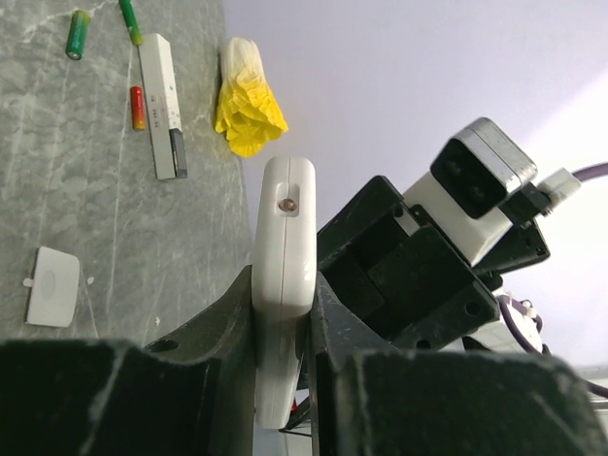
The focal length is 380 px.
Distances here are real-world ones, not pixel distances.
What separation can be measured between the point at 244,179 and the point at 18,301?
600mm

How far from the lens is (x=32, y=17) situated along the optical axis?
258mm

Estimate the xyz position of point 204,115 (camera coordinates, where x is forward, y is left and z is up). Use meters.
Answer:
(0.585, 0.153, 0.173)

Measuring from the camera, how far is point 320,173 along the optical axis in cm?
80.9

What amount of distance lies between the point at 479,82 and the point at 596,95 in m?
0.24

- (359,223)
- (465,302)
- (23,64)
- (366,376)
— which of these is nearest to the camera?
(366,376)

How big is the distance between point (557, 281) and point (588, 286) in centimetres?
6.6

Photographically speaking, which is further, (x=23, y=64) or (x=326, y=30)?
(x=326, y=30)

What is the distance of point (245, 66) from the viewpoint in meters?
0.67

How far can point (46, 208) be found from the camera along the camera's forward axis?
0.25 metres

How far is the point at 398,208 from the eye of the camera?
0.23 meters

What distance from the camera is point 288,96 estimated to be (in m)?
0.80

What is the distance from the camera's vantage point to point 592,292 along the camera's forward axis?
2.654 feet

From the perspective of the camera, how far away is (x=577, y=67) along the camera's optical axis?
76.2 centimetres

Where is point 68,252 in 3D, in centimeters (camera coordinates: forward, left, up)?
(26.8, 16.8, -1.8)

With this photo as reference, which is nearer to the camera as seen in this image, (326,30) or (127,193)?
(127,193)

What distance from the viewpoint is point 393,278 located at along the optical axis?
0.743 feet

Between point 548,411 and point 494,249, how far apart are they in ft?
0.84

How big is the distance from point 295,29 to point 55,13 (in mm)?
599

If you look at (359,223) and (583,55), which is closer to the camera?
(359,223)

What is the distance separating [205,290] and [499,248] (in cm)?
37.3

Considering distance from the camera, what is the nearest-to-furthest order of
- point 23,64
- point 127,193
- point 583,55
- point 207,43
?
point 23,64 → point 127,193 → point 207,43 → point 583,55

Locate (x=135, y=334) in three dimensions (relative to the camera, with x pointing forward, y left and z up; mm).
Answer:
(337, 151, -95)
